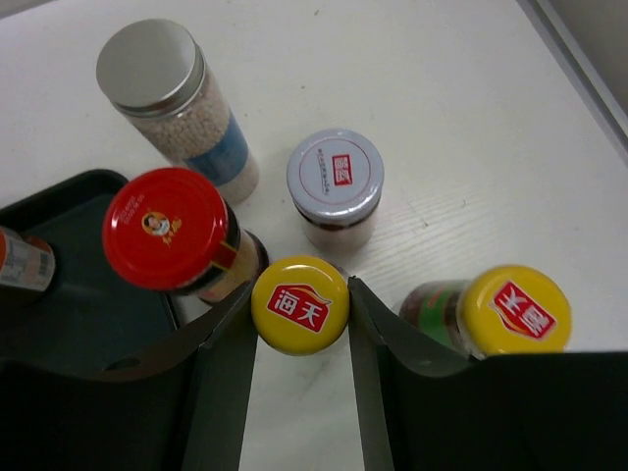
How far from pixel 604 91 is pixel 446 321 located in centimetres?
34.7

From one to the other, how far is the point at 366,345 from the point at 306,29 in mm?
383

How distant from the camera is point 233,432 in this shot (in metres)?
0.098

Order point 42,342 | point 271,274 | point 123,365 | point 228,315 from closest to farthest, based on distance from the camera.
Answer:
point 123,365
point 228,315
point 271,274
point 42,342

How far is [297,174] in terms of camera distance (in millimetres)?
242

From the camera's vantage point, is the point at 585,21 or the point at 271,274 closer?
the point at 271,274

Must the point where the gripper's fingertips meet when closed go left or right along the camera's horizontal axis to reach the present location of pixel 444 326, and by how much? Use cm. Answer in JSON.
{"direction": "right", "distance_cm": 5.5}

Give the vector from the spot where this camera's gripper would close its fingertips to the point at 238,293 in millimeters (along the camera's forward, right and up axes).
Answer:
(-22, -20, 1)

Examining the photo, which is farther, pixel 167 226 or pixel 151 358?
pixel 167 226

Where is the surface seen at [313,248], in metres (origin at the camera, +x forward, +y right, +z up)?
(0.327, -0.002, -0.008)

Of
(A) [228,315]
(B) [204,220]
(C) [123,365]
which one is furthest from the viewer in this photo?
(B) [204,220]

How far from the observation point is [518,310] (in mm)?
119

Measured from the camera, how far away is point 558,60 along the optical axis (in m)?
0.362

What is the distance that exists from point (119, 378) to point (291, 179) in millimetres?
194

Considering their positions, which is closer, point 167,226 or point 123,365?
point 123,365

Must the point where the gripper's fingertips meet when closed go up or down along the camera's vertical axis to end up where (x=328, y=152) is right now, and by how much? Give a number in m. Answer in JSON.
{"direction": "up", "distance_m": 0.074}

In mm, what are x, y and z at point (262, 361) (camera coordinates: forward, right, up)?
(306, -42, -97)

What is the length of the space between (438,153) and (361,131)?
0.071m

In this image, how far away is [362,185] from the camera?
23.7 cm

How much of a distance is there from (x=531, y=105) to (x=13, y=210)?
0.471 meters

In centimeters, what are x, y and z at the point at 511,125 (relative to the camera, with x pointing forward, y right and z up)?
(34.4, 17.6, 10.2)

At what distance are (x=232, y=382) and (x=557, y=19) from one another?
0.464 meters

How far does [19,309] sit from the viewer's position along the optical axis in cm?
33.3

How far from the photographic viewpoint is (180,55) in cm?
20.8

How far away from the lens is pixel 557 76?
1.160 ft

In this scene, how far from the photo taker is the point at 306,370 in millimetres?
302

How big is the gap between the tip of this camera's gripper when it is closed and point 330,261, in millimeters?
175
